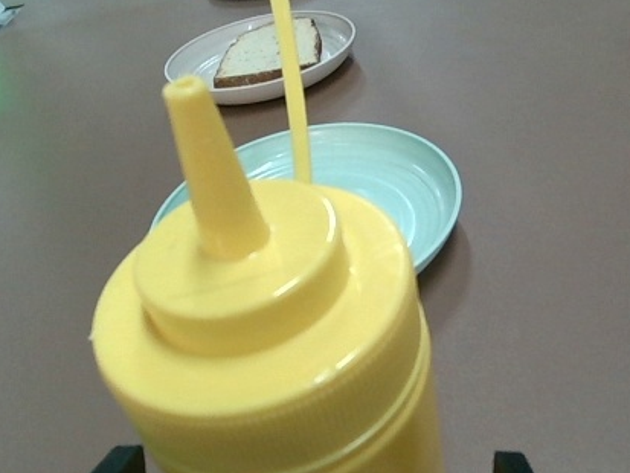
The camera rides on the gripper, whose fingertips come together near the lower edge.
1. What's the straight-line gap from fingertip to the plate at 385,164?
~28.5 cm
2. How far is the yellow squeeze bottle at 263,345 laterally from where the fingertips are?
left 0.6 cm
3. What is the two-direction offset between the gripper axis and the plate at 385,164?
right 2.9 cm, up 9.0 cm
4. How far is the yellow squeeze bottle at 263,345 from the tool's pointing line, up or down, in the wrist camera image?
up 5.2 cm
